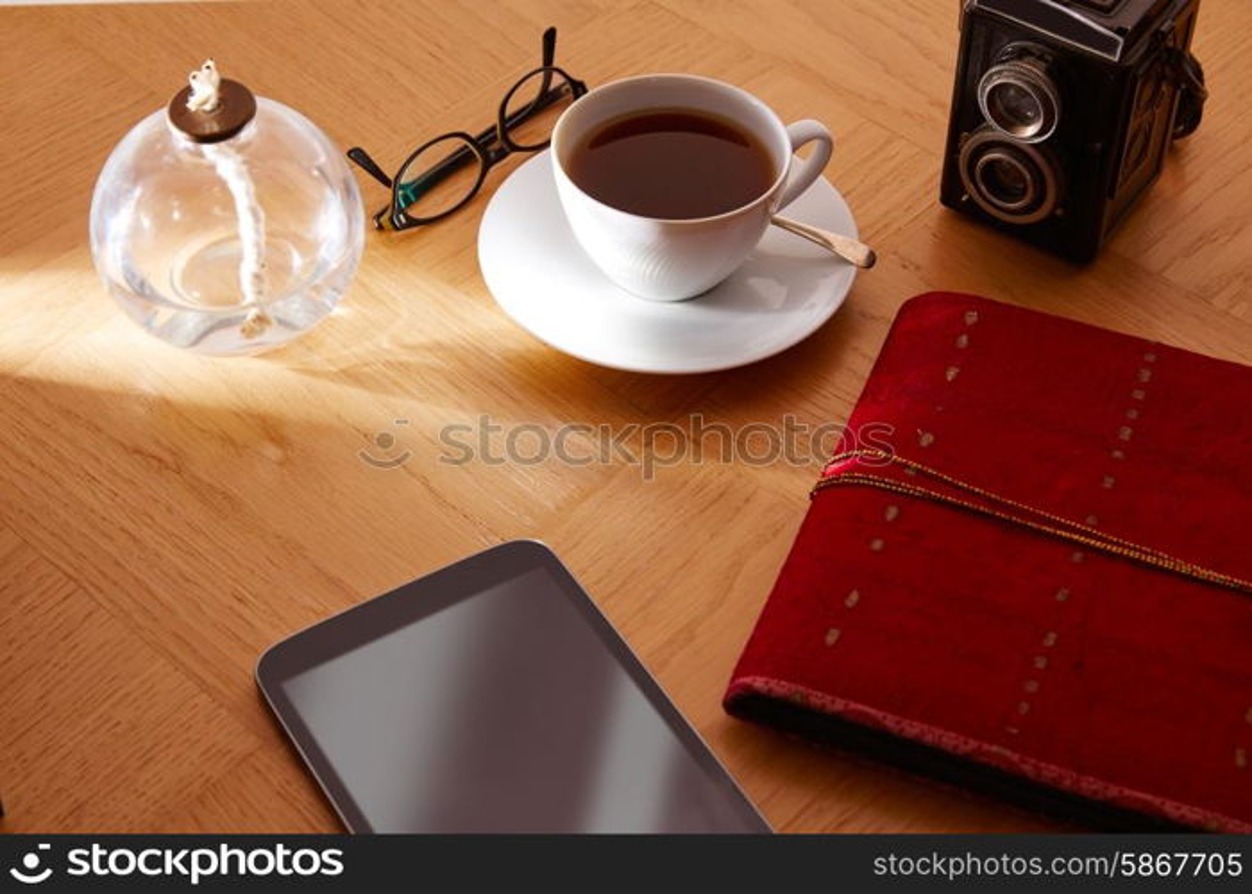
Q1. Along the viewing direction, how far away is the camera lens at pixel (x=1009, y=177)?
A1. 1027 mm

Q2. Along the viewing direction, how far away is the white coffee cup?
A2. 972 mm

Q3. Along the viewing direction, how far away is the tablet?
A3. 893 mm

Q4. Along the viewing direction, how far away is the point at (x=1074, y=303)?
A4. 1026 mm

